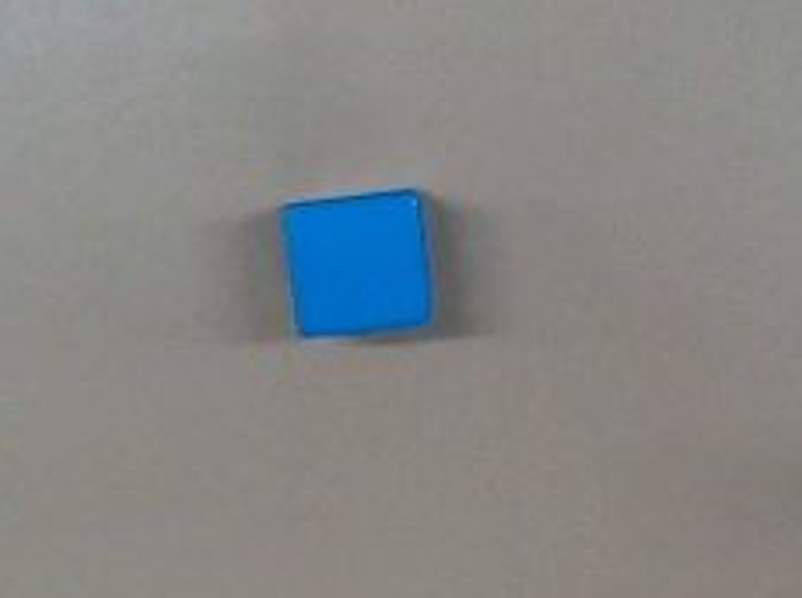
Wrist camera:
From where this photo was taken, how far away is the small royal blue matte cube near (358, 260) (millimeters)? Maybe 494 millimeters.
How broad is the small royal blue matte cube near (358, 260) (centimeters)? About 4.8 centimeters across.
